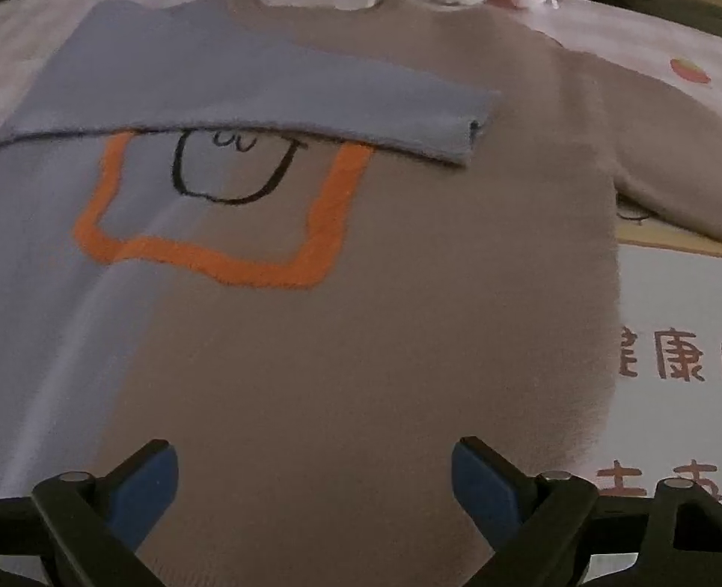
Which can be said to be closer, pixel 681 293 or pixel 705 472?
pixel 705 472

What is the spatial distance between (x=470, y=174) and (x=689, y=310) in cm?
12.4

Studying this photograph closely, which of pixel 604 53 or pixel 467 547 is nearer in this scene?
pixel 467 547

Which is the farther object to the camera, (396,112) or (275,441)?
(396,112)

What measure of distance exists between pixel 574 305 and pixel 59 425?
0.679 ft

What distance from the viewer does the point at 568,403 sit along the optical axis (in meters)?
0.192

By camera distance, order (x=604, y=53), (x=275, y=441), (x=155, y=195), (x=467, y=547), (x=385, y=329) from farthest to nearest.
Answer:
(x=604, y=53) > (x=155, y=195) > (x=385, y=329) > (x=275, y=441) > (x=467, y=547)

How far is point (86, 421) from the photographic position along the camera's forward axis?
0.600 feet

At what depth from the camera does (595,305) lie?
0.218 m

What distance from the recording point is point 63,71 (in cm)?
32.7

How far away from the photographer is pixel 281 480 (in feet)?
0.579

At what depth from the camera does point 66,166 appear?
0.889 ft

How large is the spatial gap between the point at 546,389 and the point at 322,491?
89 millimetres

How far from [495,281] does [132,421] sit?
15.2cm

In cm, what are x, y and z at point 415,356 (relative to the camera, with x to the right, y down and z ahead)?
(2.0, 2.3, 20.6)

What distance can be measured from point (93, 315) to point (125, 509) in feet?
0.448

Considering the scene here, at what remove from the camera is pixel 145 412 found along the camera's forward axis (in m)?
0.187

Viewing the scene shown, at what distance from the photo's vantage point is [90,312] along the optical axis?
21.3cm

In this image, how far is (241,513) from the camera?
0.169m

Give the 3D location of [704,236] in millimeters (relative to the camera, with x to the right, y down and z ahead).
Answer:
(185, -32, 259)

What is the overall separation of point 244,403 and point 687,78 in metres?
0.405

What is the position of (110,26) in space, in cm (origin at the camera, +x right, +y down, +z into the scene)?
(-18.1, -20.0, 35.0)

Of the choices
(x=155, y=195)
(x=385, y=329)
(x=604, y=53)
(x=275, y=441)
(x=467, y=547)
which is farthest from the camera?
(x=604, y=53)
